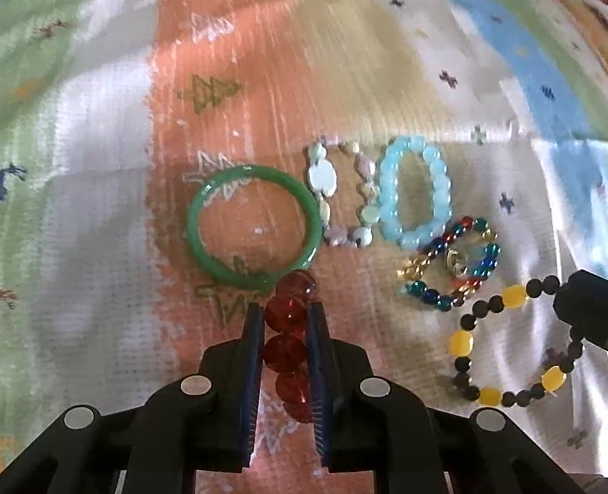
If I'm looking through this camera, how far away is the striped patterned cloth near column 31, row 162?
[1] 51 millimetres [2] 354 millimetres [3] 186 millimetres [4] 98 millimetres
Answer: [3]
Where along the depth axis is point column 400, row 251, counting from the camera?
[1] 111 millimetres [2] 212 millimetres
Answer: [2]
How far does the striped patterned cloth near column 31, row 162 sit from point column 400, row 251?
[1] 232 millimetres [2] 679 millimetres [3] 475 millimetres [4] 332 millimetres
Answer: [1]
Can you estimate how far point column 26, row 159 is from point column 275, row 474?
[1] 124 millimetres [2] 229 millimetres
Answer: [2]
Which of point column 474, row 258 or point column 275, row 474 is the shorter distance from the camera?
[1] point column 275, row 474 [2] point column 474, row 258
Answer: [1]
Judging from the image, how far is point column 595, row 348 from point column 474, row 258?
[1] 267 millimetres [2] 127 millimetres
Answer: [2]
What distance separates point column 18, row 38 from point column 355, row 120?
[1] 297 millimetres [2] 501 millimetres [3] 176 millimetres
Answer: [1]
